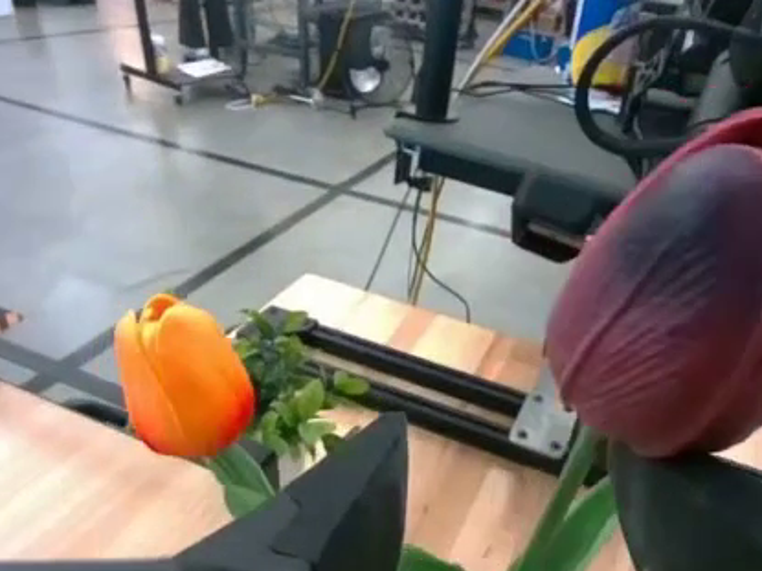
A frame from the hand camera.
Q: Can you estimate how long the orange tulip near [180, 375] is? Reply in plain English.
A: Estimated 0.045 metres.
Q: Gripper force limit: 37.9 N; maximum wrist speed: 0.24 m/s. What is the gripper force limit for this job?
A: The gripper force limit is 37.9 N.
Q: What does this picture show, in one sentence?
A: It shows a close view of two tulips, one orange and one dark red, near a robot gripper over a wooden table in a workshop-like space.
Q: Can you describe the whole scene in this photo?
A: An orange tulip and a dark red tulip stand in the foreground above a light wooden tabletop, with a small leafy green plant and black metal rails behind them. Dark gripper fingers reach in from the bottom edge. Beyond the table is a grey floor with dark lines, along with cables and workshop equipment.
